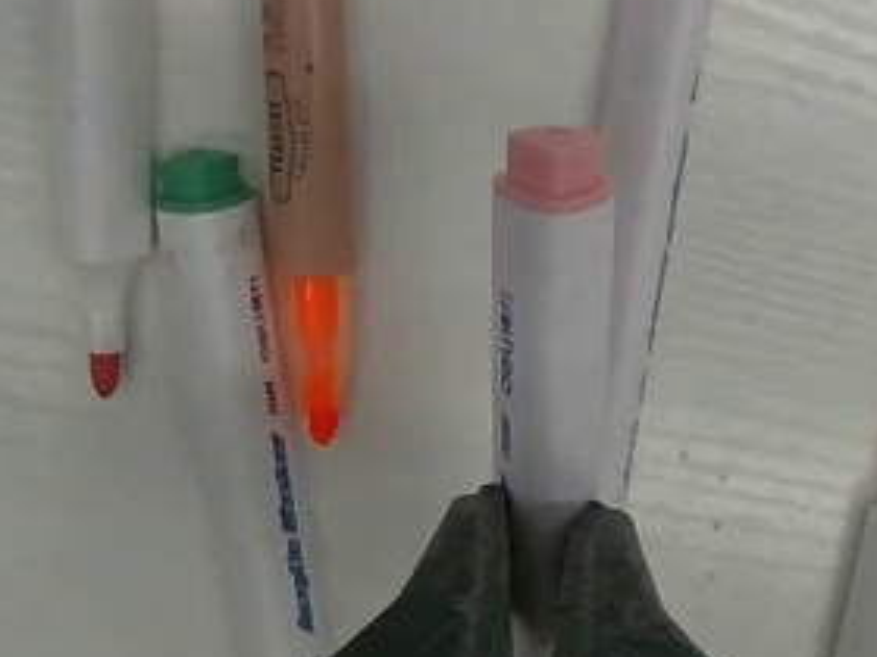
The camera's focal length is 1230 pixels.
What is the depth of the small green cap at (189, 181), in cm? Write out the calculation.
Real span ≈ 1.1 cm
Edges: (158, 181), (242, 181)
Span in pixels = 242 - 158 = 84 px
Depth = focal length · real span / span in pixels = 1230 · 1.1 / 84 = 16.1 cm
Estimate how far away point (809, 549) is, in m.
0.208
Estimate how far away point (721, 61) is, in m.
0.179
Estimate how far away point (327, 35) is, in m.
0.161
